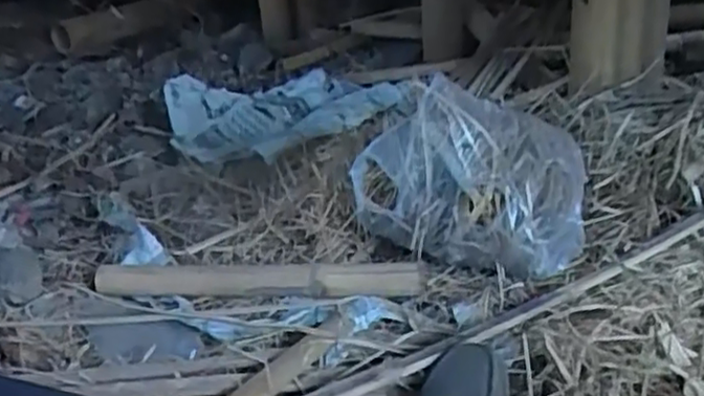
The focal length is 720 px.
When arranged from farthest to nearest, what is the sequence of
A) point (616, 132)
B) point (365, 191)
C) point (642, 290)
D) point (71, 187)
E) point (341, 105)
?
1. point (341, 105)
2. point (71, 187)
3. point (616, 132)
4. point (365, 191)
5. point (642, 290)

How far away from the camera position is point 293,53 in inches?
73.57

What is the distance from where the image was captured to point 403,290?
910 millimetres

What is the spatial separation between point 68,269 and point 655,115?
0.917 metres

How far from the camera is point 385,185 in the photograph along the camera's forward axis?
0.964 metres

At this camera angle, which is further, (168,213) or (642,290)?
(168,213)

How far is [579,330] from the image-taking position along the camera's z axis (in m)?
0.784

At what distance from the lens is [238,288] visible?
958 mm

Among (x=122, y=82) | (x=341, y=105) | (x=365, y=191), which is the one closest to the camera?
(x=365, y=191)

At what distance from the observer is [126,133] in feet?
4.885

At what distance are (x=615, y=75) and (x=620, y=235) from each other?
0.411 meters

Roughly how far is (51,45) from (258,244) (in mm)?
1304

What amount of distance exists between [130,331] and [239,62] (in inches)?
41.92

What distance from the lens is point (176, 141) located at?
1.420 m

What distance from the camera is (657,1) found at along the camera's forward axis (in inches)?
52.14

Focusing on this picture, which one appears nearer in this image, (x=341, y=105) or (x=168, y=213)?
(x=168, y=213)

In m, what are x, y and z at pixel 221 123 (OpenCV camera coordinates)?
(-0.256, -0.147, 1.417)

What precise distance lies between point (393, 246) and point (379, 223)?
0.137 feet

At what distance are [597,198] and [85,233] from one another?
0.789 meters

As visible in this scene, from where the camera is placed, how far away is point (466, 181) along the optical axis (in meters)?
0.900

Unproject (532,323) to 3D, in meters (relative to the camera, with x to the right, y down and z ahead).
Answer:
(0.204, 0.141, 0.814)

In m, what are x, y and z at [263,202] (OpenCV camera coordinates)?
(-0.136, 0.007, 1.111)

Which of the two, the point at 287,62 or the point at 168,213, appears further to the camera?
the point at 287,62
